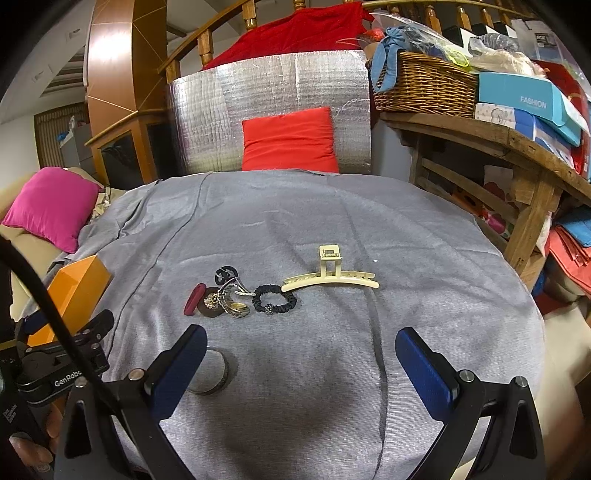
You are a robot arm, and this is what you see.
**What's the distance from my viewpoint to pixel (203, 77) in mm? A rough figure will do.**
Around 764 mm.

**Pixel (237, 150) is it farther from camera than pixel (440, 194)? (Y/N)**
Y

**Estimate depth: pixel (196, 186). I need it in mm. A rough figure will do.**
Estimated at 680 mm.

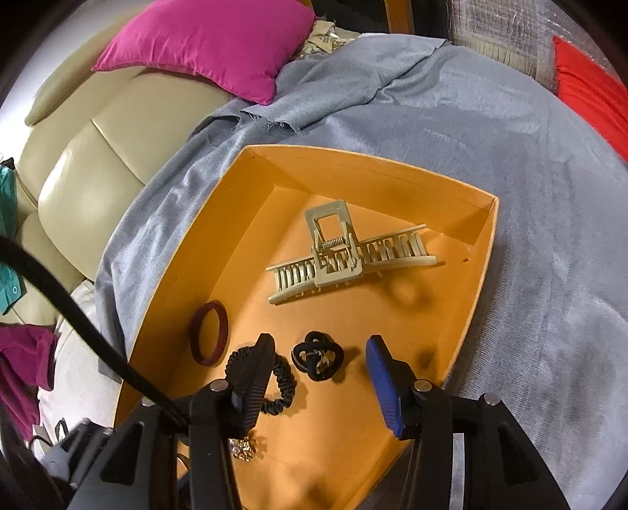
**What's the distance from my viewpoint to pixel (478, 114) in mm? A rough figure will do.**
Around 260 mm.

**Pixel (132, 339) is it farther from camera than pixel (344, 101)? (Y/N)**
N

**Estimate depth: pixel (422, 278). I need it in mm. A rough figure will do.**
Estimated at 156 mm.

